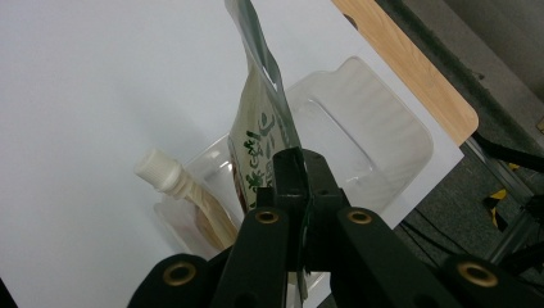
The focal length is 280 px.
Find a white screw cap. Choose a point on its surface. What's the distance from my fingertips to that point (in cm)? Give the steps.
Where the fingertips would meet: at (293, 170), depth ≈ 11.2 cm
White screw cap: at (159, 170), depth ≈ 13.7 cm
Forward = object depth − fingertip depth = 13.7 − 11.2 = 2.5 cm
Right of the fingertips ≈ -6.4 cm
Down from the fingertips ≈ 0.2 cm
Straight-line distance = √(forward² + right² + down²) = √(2.5² + (-6.4)² + 0.2²) = 6.9 cm
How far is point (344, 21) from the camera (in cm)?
40.3
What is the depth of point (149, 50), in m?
0.336
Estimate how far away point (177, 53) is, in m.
0.342
